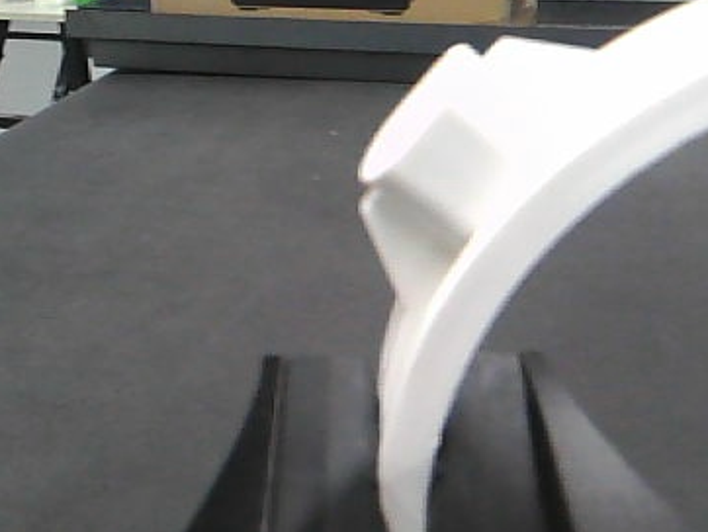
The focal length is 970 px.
In the comparison between the spot at x=59, y=167 and the spot at x=333, y=413, the closer to the camera is the spot at x=333, y=413.
The distance separating the spot at x=333, y=413 and the spot at x=599, y=30 is roughly 977 millimetres.
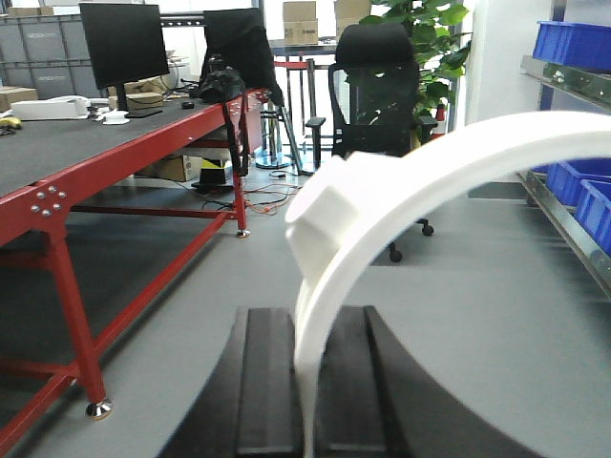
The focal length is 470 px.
In the comparison between the spot at x=251, y=107 and the spot at x=297, y=241, the closer to the camera is the spot at x=297, y=241.
The distance separating the spot at x=489, y=251 and the spot at x=150, y=30 is roughly 1905 millimetres.
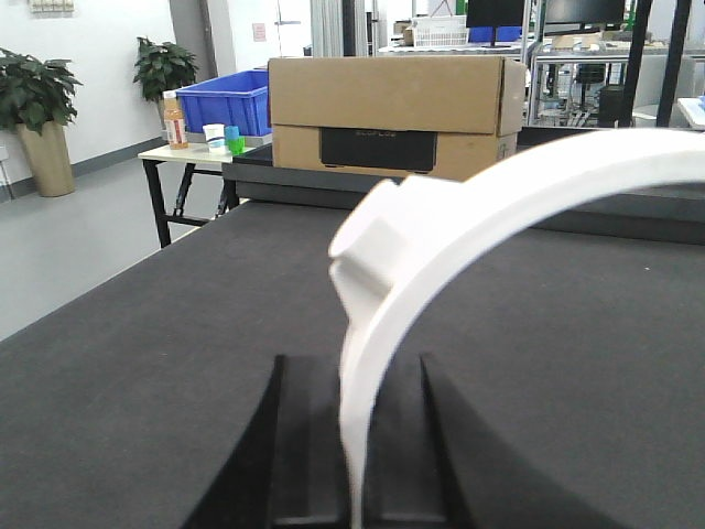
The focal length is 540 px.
In the comparison between the spot at x=53, y=494 and the spot at x=636, y=46, the closer to the camera is the spot at x=53, y=494.
The distance separating the spot at x=649, y=255 and the spot at x=208, y=354 is roughly 654 millimetres.
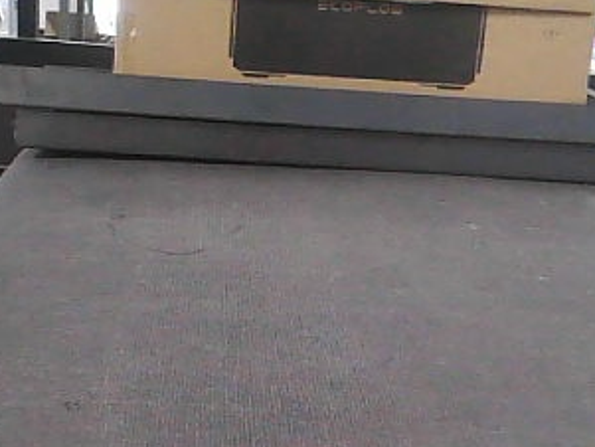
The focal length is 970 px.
In the comparison between the spot at x=416, y=2 and the spot at x=572, y=331, the closer to the camera is the spot at x=572, y=331.
The distance separating the spot at x=455, y=97 and the spot at x=163, y=256 is roughly 378 millimetres.
